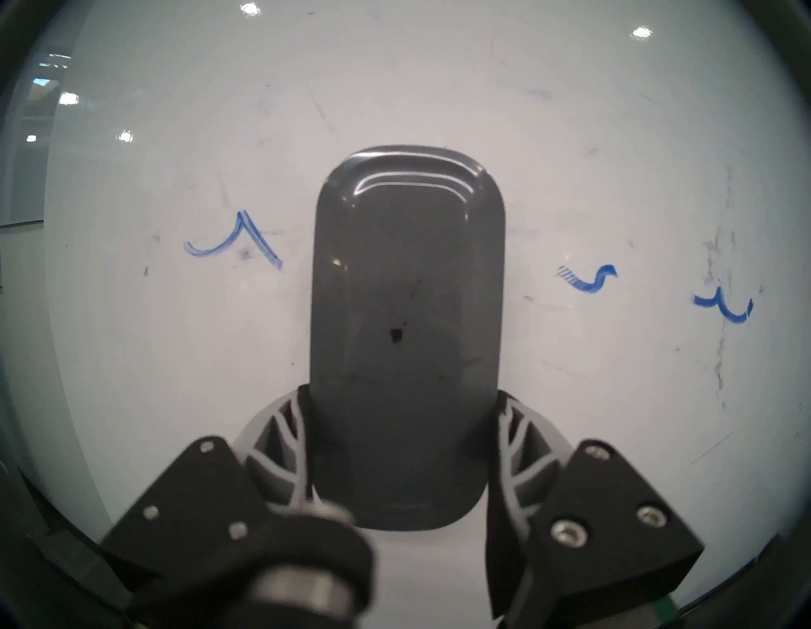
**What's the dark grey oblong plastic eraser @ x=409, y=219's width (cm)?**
6.0 centimeters

